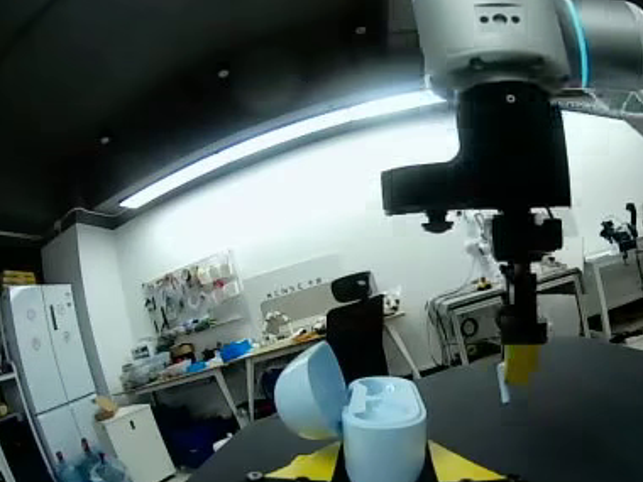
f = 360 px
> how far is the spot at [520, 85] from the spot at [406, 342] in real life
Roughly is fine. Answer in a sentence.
Between the spot at [406, 342] and the spot at [520, 85], the distance is 3.0 meters.
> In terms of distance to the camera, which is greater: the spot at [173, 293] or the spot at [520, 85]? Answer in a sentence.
Of the two, the spot at [173, 293] and the spot at [520, 85], the farther is the spot at [173, 293].
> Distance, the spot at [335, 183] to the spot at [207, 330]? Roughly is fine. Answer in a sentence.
distance from the spot at [335, 183] to the spot at [207, 330] is roughly 1.9 meters
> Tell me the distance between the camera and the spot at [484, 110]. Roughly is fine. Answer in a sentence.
The spot at [484, 110] lies at roughly 0.2 meters from the camera.
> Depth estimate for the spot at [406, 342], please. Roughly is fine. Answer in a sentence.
The camera is separated from the spot at [406, 342] by 2.9 meters.
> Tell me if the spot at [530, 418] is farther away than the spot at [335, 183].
No
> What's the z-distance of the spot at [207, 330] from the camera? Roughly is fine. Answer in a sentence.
Relative to the camera, the spot at [207, 330] sits at a depth of 3.3 meters.
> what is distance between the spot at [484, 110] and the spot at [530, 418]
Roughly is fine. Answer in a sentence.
A straight line from the spot at [484, 110] to the spot at [530, 418] would be 0.3 meters long.
